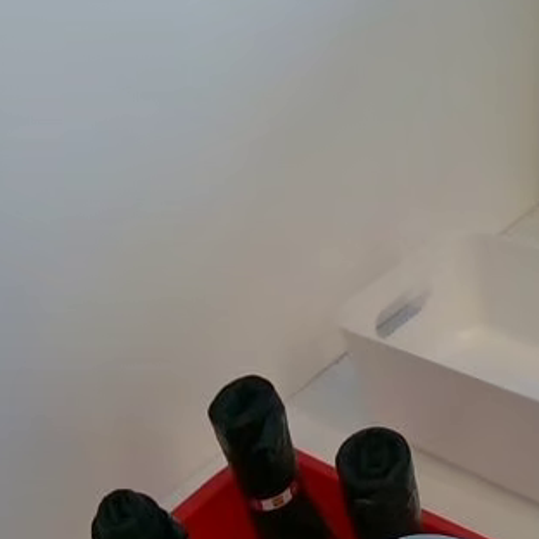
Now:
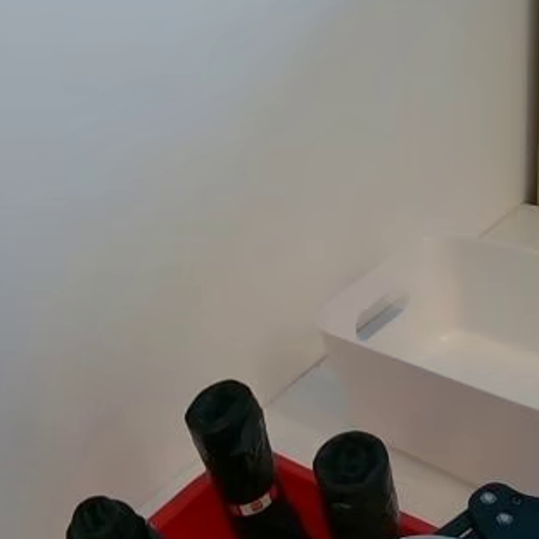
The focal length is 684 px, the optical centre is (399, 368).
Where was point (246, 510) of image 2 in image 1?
[267, 505]
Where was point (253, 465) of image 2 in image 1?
[274, 460]
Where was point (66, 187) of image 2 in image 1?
[92, 184]
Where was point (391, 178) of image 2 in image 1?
[412, 176]
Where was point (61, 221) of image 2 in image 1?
[87, 218]
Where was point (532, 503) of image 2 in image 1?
moved
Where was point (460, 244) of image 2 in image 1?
[481, 242]
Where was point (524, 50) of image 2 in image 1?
out of view
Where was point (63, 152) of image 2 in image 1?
[89, 149]
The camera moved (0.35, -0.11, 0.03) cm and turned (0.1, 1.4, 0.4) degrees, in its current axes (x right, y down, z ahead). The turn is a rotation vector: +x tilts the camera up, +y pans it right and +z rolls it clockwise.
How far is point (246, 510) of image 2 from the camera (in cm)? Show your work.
Same point in image 1: (267, 505)
Lens distortion: small
Without the rotation = (267, 505) rotated by (-0.1, -1.4, -0.4) degrees = (251, 508)
Disparity in x = 251 − 246 = 5 px, too small to triangulate
Estimated depth ≈ 44.7 cm
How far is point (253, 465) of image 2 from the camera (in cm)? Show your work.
Same point in image 1: (274, 460)
Lens distortion: small
Without the rotation = (274, 460) rotated by (-0.1, -1.4, -0.4) degrees = (257, 463)
Disparity in x = 257 − 253 = 4 px, too small to triangulate
Estimated depth ≈ 42.5 cm
